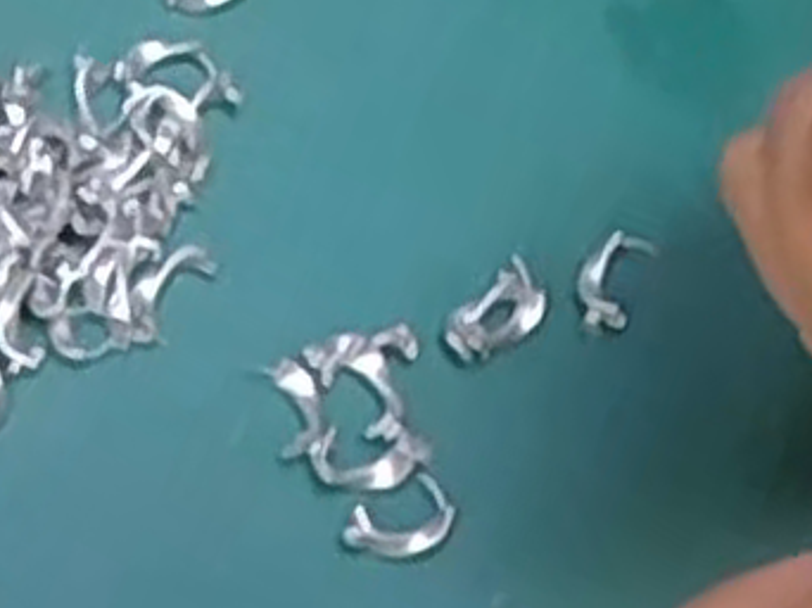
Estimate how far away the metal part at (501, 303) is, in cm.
32.6
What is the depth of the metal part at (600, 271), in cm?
32.9
